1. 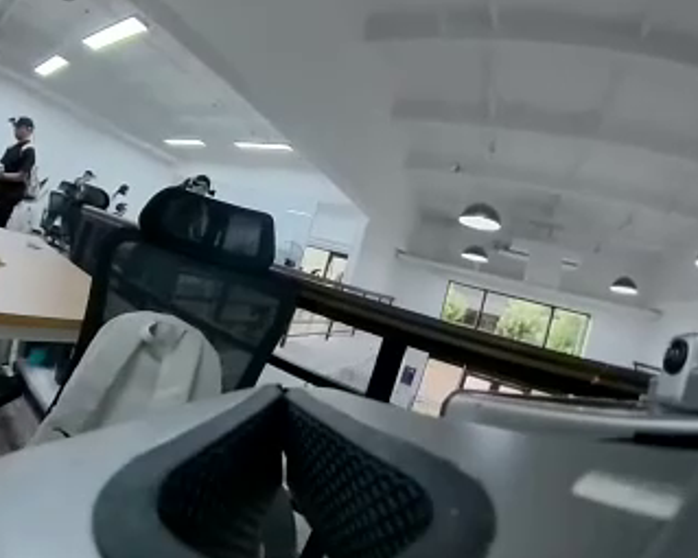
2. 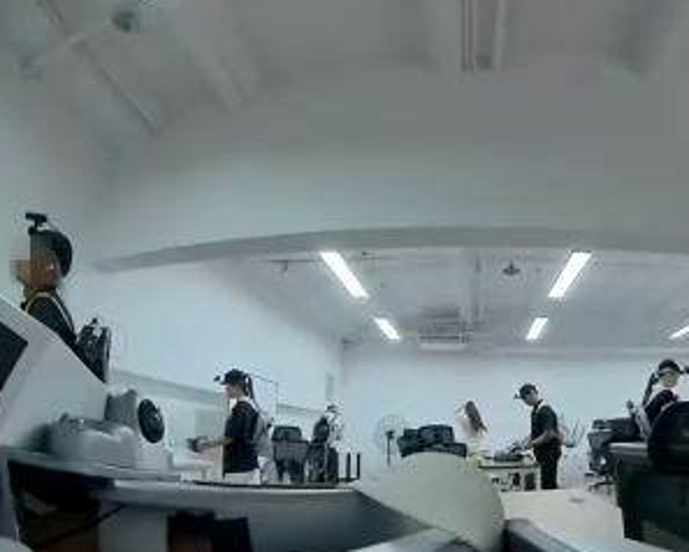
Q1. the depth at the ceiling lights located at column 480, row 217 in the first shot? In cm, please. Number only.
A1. 379

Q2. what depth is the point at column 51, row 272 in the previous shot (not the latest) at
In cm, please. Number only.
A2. 85

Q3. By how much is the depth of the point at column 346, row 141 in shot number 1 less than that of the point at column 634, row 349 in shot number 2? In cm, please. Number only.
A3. 61

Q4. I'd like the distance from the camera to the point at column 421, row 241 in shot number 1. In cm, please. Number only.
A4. 632

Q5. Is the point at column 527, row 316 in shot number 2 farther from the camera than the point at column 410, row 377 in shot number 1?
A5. nope

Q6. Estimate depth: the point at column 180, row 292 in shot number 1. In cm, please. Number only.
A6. 74

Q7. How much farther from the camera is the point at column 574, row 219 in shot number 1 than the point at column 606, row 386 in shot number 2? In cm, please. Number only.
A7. 115

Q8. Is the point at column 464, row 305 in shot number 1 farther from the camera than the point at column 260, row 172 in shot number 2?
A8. yep

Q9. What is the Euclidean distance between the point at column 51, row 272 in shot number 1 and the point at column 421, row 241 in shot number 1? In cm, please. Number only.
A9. 600

